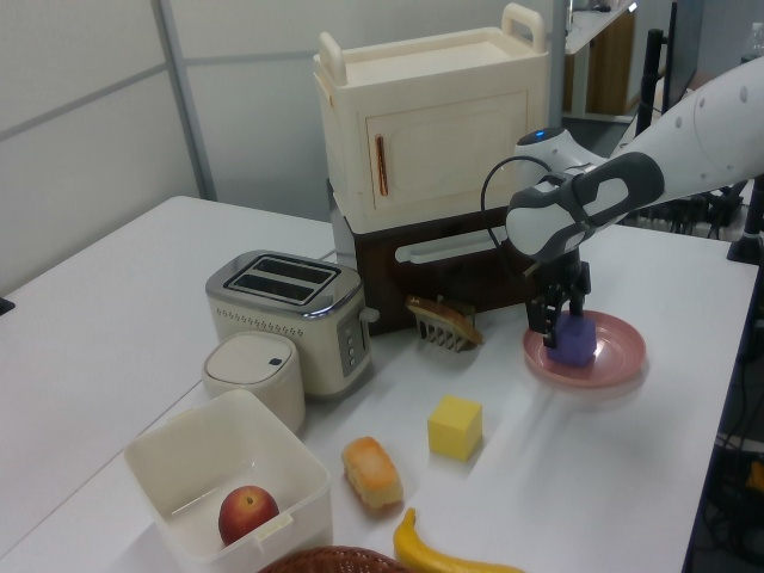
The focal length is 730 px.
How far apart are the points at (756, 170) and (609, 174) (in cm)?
14.8
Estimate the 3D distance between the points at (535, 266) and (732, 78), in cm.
46.2
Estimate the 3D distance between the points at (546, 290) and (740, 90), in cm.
48.8
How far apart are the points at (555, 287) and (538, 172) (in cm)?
20.3
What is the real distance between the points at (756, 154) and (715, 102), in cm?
6.4
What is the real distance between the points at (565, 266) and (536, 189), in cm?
19.5
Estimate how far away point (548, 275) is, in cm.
110.8
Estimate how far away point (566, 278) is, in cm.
110.7
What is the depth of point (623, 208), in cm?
81.6
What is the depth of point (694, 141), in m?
0.739
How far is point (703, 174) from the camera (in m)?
0.753
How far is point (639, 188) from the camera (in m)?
0.789
